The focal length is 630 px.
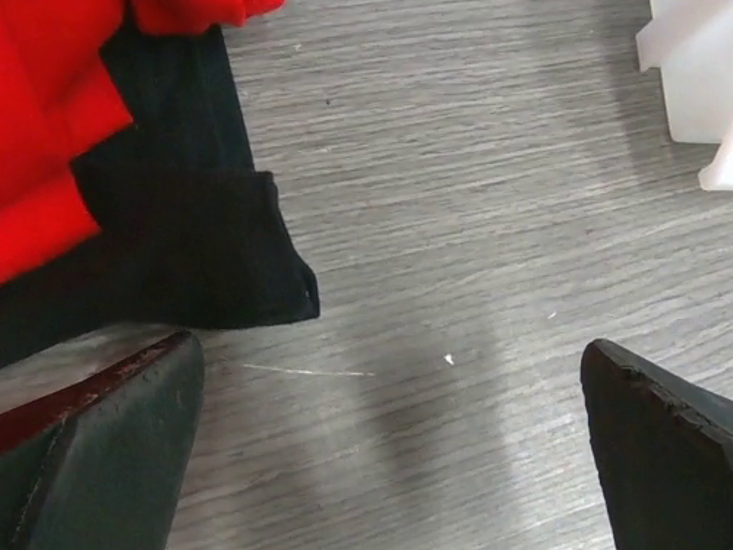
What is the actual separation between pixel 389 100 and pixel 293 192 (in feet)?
0.144

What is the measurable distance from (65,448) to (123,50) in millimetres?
131

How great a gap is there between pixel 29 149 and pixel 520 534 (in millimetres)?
161

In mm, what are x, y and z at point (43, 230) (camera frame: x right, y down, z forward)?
(-73, -10, 147)

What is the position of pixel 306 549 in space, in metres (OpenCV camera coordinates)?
(-0.016, 0.074, 0.172)

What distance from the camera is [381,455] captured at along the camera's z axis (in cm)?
18.0

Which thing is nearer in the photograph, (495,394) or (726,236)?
(495,394)

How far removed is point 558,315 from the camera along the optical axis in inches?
7.76

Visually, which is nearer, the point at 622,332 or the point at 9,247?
the point at 9,247

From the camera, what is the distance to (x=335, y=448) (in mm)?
178

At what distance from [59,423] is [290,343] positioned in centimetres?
9.0

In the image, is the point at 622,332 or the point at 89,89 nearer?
the point at 89,89

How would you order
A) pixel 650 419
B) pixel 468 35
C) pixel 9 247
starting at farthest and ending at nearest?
pixel 468 35
pixel 9 247
pixel 650 419

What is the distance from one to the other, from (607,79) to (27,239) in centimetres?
18.6

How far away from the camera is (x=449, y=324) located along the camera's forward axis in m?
0.190

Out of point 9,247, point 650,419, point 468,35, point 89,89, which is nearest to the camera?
point 650,419

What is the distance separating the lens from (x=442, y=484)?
18.1cm

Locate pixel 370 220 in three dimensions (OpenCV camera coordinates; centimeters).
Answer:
(0.2, -1.7, 19.2)

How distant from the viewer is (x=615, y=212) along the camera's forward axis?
0.208 meters

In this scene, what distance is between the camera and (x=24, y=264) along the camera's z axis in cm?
14.8

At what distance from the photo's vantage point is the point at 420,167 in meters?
0.198

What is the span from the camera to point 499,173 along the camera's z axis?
0.203 m

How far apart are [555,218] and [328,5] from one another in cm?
10.0
